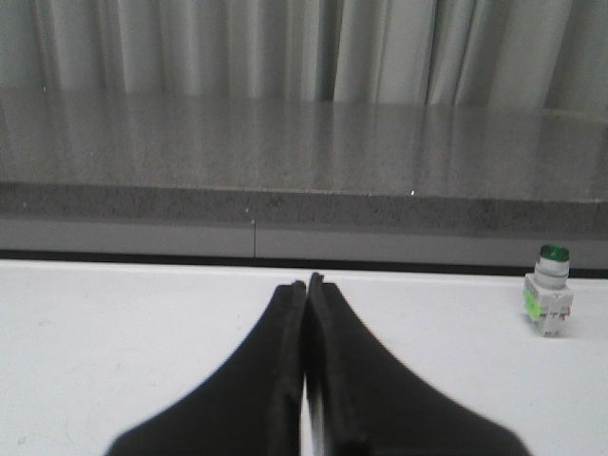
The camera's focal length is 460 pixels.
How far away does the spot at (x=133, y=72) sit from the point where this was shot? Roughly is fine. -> Approximately 43 in.
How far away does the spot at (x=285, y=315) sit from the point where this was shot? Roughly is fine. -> Approximately 4 in.
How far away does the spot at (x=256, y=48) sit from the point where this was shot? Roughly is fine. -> Approximately 42 in.
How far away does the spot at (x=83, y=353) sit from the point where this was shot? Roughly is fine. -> Approximately 16 in.
